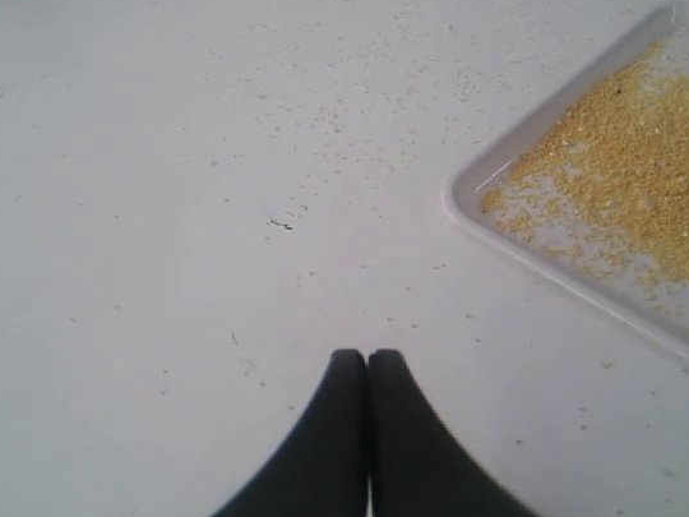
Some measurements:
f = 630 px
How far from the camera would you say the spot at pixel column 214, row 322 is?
28.8 cm

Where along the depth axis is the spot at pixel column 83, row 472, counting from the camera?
24.7 cm

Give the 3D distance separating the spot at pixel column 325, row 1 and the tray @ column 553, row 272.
30.9 cm

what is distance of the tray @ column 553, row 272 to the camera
27.9 cm

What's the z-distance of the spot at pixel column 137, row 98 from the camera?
42.2 cm

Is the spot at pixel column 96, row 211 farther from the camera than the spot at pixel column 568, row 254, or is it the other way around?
the spot at pixel column 96, row 211

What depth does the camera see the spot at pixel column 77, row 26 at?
50.4 cm

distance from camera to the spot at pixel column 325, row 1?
48.3 cm

